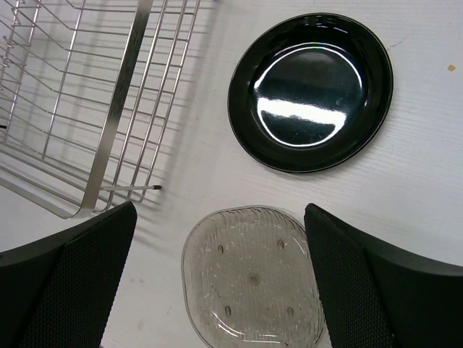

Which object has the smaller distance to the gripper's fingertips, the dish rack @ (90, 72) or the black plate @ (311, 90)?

The black plate

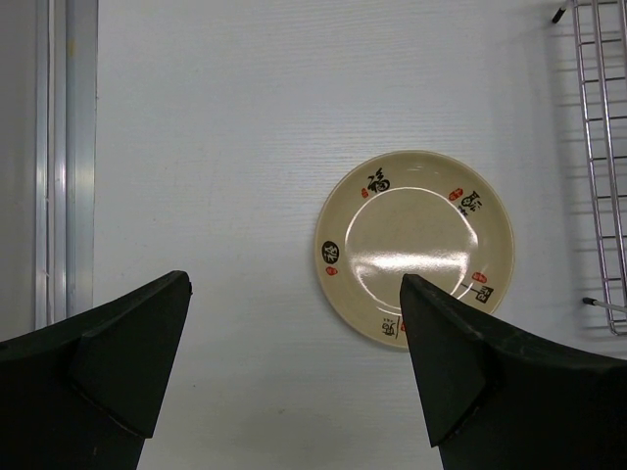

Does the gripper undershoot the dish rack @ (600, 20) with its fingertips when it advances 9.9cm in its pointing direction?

Yes

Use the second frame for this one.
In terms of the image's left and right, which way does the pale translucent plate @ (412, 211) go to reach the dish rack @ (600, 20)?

Right

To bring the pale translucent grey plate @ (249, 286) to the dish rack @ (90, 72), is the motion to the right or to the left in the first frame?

Left

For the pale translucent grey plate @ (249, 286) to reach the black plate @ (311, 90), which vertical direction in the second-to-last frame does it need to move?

Up

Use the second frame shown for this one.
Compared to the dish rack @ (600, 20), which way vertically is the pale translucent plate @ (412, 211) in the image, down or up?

Down

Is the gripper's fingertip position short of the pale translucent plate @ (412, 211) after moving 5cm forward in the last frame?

Yes

